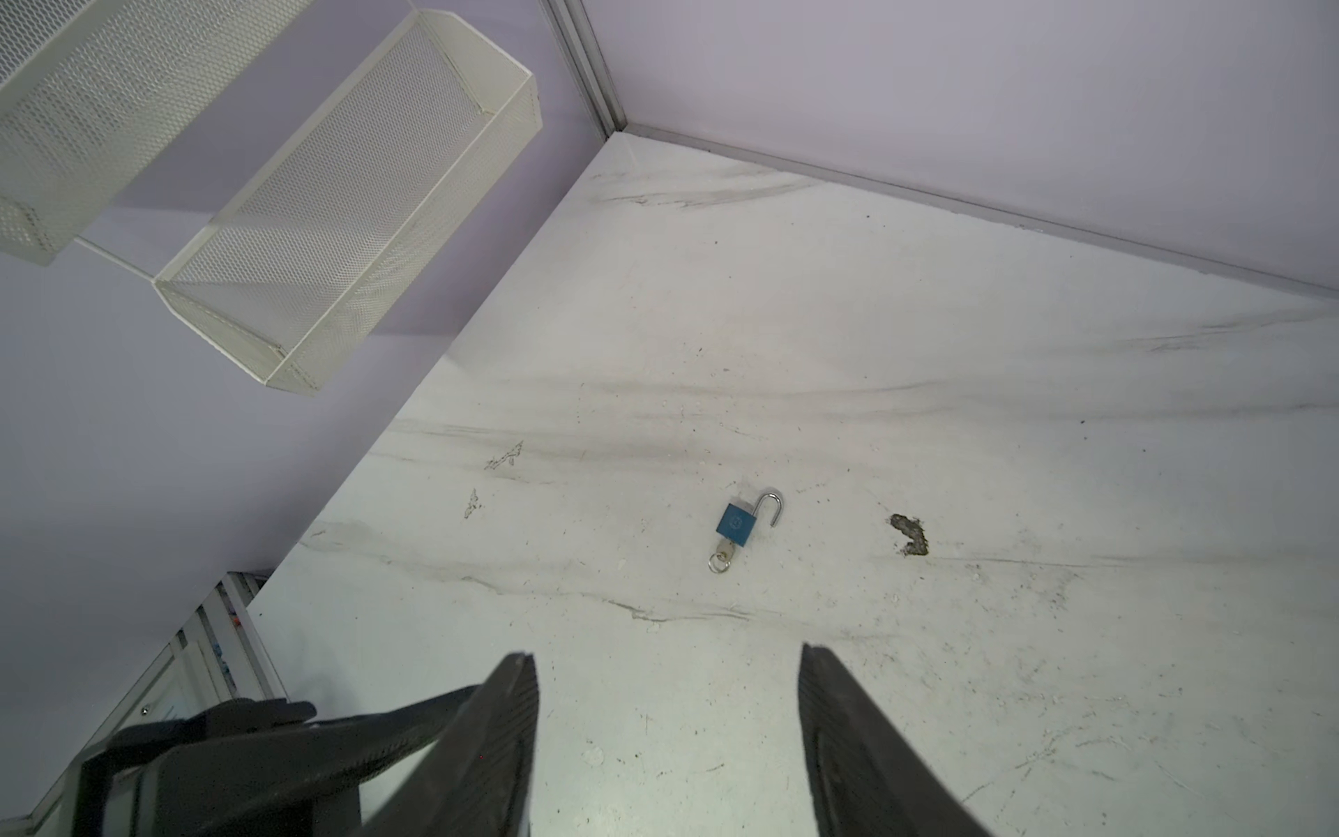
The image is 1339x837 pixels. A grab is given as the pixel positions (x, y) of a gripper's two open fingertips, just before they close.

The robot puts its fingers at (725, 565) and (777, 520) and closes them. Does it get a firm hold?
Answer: No

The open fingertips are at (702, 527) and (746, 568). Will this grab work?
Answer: No

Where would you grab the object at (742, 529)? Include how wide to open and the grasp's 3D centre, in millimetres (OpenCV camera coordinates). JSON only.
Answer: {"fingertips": [[713, 549], [762, 504]], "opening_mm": 53, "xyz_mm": [62, 92, 380]}

